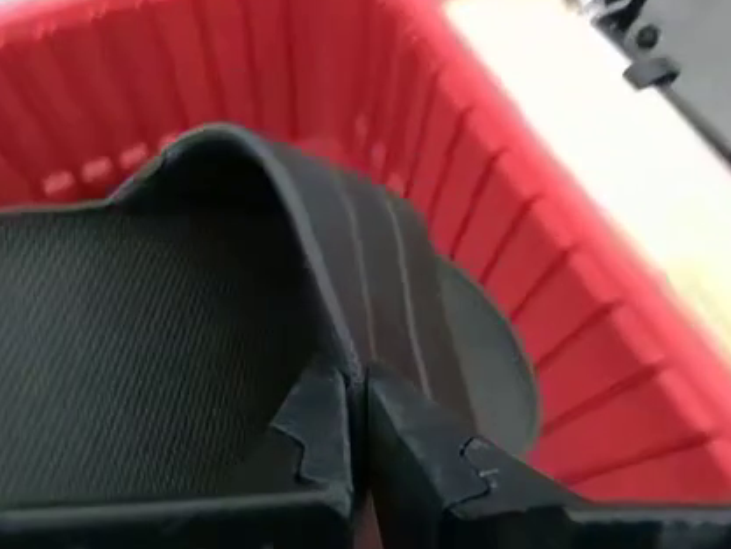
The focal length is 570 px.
Q: Nearer to camera: the spot at (118,106), or the spot at (525,135)?
A: the spot at (525,135)
Q: Camera distance of the spot at (414,132)?
A: about 38.0 centimeters
Q: Is the spot at (205,292) at less than 7 centimeters from the camera?
A: no
